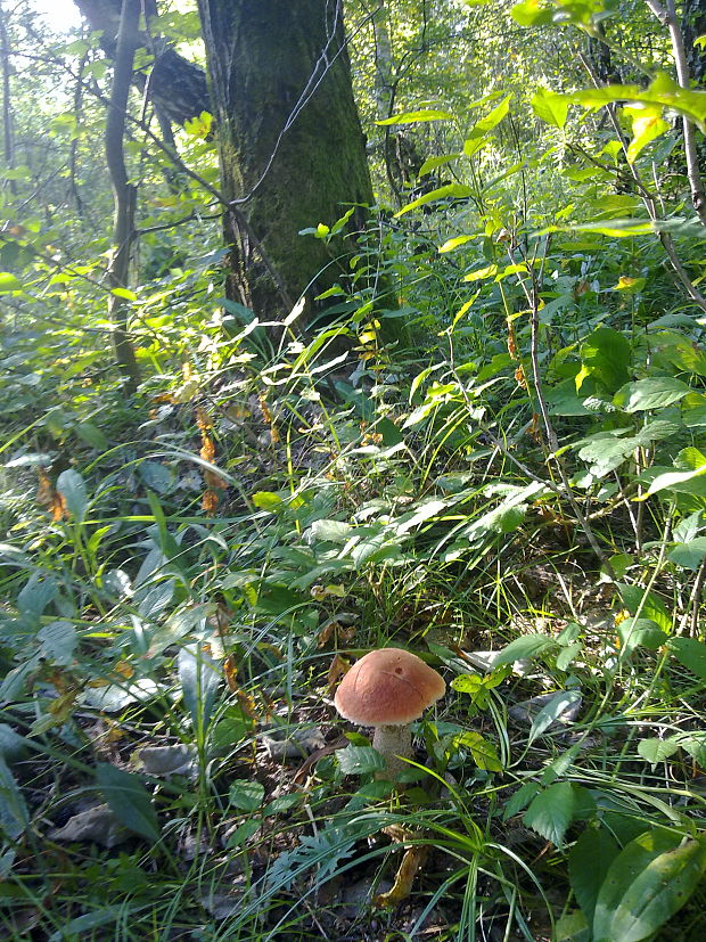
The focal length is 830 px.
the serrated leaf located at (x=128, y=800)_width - 1.6 inches
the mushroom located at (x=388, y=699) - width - 4.1 inches
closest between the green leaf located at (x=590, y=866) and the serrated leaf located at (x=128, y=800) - the green leaf
